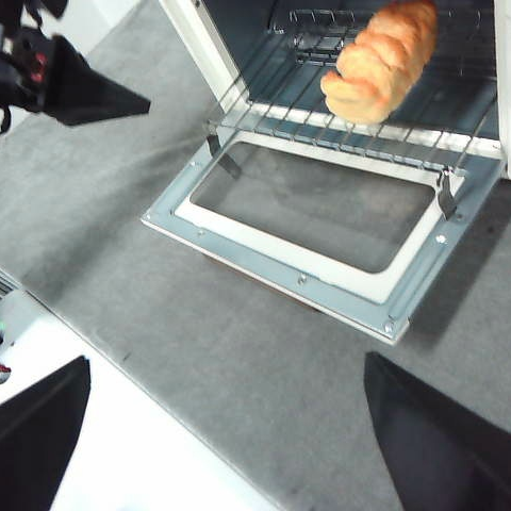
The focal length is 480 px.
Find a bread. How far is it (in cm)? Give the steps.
Location: (382, 64)
Edge pixels: (355, 37), (416, 81)
Apparent size = √((416 − 355)² + (81 − 37)²) = 75 px
True size ≈ 5.7 cm
Depth = focal length × true size ÷ apparent size = 480 × 5.7 ÷ 75 = 36.5 cm
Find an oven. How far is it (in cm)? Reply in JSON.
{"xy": [342, 213], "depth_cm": 44.4}
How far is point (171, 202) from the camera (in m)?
0.49
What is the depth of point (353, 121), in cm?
37.4
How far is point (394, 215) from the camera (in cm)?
41.8
